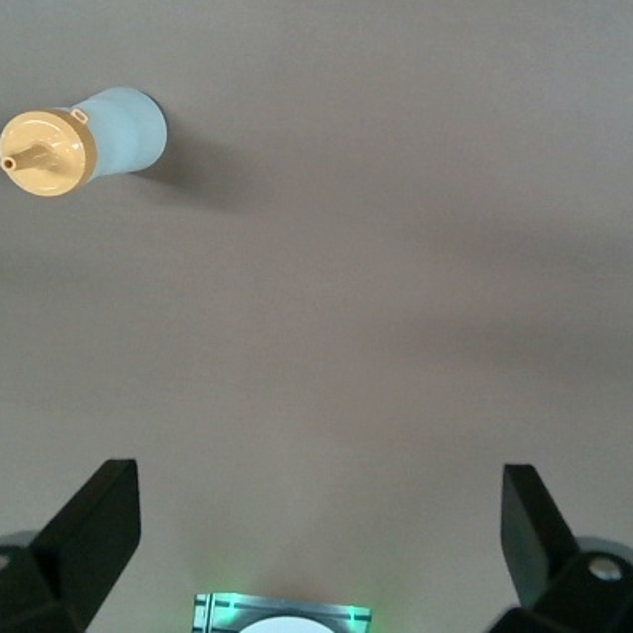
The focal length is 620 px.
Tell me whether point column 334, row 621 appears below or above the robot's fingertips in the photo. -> below
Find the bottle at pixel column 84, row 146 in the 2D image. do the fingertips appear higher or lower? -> lower
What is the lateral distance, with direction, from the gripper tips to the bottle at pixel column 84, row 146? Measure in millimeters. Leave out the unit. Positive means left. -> 161
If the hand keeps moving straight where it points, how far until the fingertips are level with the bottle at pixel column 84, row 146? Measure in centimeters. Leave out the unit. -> 23
